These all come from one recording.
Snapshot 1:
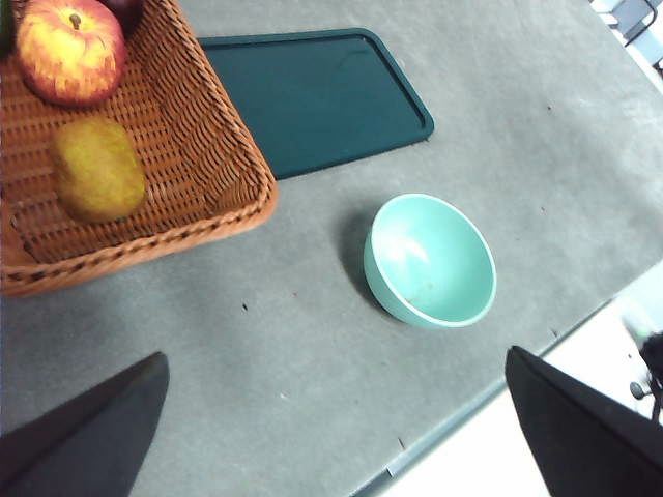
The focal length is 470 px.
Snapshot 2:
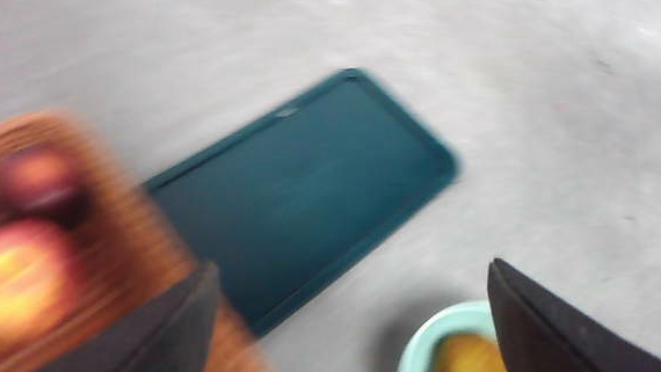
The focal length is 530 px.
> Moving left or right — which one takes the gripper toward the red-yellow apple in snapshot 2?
left
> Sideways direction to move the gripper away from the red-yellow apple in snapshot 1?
right
